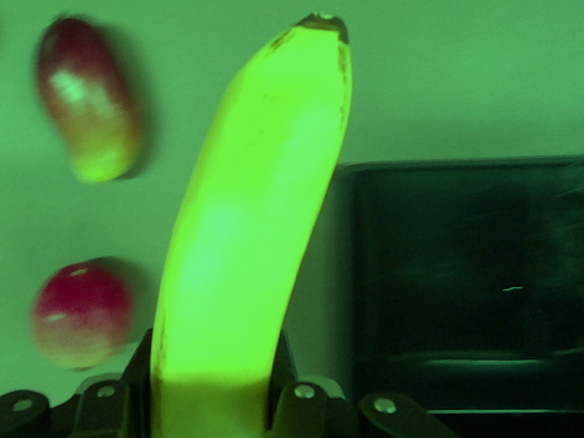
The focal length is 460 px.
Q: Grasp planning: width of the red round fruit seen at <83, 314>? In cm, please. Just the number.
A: 7.7
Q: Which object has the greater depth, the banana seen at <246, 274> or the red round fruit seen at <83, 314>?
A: red round fruit
